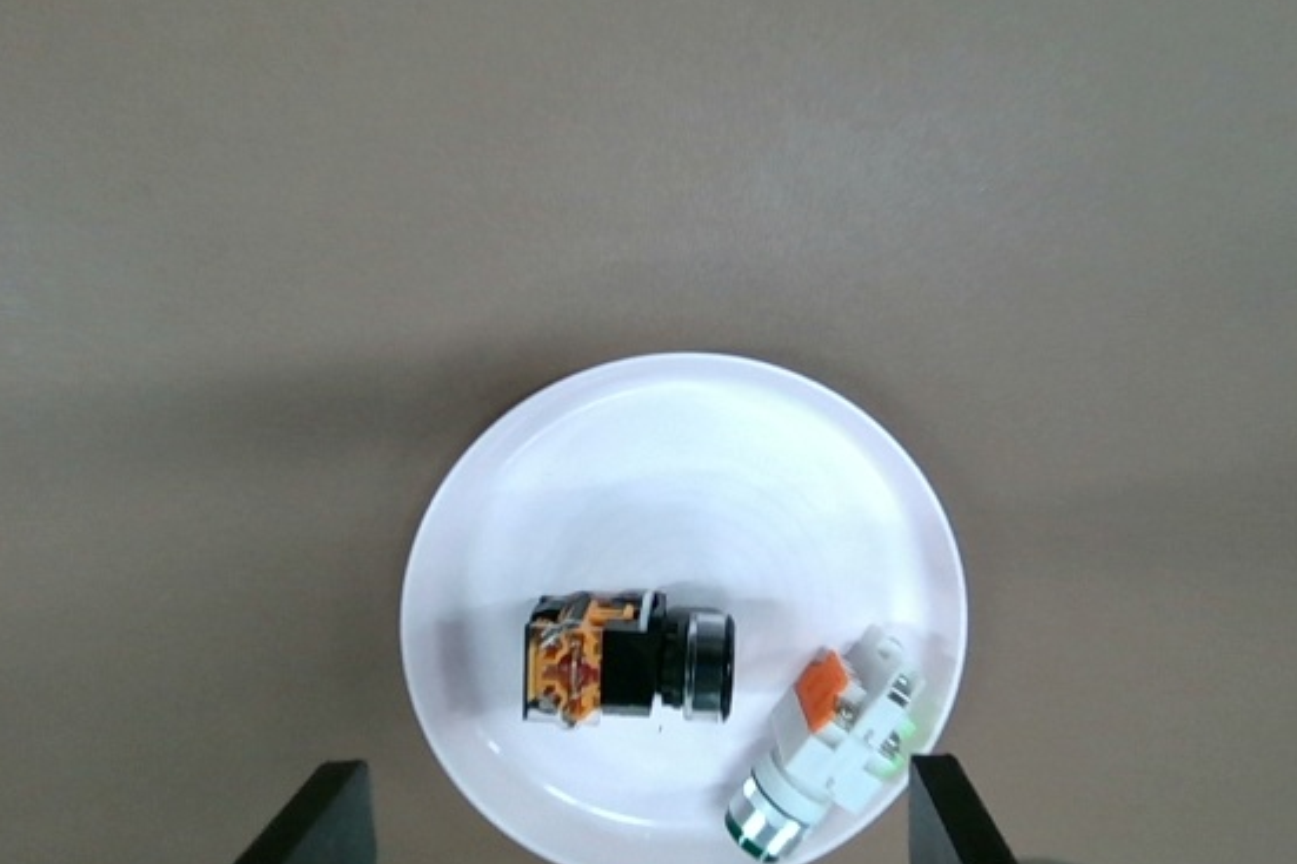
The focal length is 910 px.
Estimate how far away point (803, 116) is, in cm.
28.8
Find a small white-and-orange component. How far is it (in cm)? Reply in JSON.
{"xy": [836, 745], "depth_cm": 28.7}
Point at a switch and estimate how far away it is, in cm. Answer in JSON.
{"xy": [620, 660], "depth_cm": 28.5}
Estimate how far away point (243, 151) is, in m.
0.283
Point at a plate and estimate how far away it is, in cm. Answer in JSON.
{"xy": [669, 464], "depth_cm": 30.4}
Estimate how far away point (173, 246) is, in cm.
28.7
